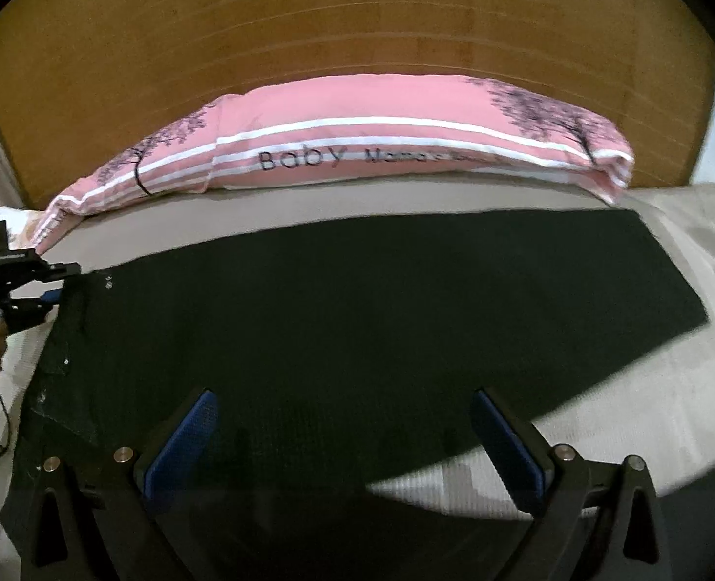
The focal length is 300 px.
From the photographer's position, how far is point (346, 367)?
182 millimetres

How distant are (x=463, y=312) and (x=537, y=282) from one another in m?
0.078

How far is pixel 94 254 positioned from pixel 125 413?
30.1 cm

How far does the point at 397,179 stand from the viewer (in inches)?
12.72

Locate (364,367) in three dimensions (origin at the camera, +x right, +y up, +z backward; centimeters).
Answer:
(0.4, -4.8, -18.1)

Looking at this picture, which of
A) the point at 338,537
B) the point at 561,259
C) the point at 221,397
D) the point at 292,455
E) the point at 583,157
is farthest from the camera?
the point at 583,157

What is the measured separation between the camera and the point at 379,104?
28.2cm

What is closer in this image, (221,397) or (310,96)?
(221,397)

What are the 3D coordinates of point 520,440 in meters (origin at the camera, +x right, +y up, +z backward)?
(0.049, -0.044, -0.072)

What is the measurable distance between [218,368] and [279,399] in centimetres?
5.0

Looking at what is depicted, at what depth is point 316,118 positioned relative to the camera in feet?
0.930

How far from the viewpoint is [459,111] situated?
0.280 m

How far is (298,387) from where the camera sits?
0.568ft

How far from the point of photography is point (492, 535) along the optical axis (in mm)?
108

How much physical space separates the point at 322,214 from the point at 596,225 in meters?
0.311

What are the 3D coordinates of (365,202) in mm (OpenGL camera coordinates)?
(9, 90, -299)

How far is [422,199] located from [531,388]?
20.9cm

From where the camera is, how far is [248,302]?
0.712ft

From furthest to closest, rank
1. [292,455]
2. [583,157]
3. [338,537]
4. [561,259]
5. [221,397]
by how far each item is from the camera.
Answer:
[583,157], [561,259], [221,397], [292,455], [338,537]

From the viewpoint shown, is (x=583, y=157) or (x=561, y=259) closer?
(x=561, y=259)

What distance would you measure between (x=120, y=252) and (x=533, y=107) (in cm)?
56.2

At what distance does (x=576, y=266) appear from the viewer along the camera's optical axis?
0.224m

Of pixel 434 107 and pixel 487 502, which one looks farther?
pixel 434 107
